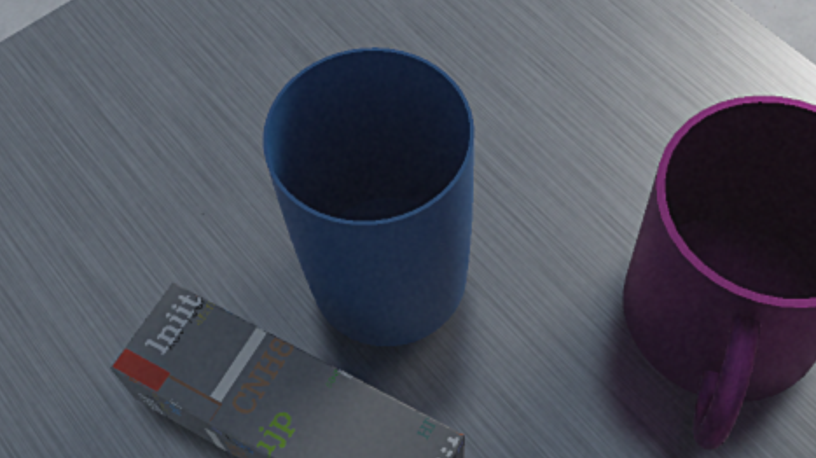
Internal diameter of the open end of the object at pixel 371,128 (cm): 7.1 cm
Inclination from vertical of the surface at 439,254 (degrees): 1°
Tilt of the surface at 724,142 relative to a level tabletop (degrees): 90°
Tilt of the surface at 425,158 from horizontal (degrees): 89°
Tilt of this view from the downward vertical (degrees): 28°
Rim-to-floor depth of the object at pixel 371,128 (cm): 10.4 cm
